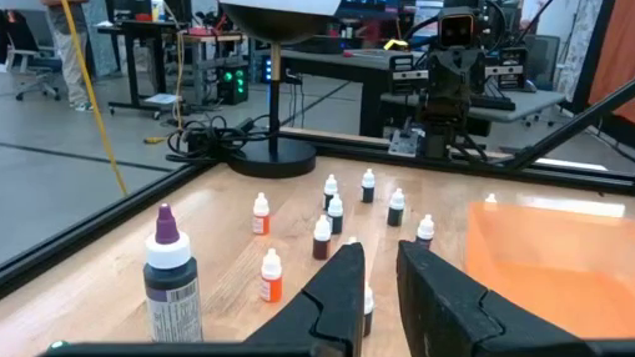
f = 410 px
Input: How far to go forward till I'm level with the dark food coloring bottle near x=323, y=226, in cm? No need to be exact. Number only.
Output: 29
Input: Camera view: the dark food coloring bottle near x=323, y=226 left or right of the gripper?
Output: left
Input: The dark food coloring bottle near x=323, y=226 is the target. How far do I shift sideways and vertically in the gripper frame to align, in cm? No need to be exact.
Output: 3 left and 13 down
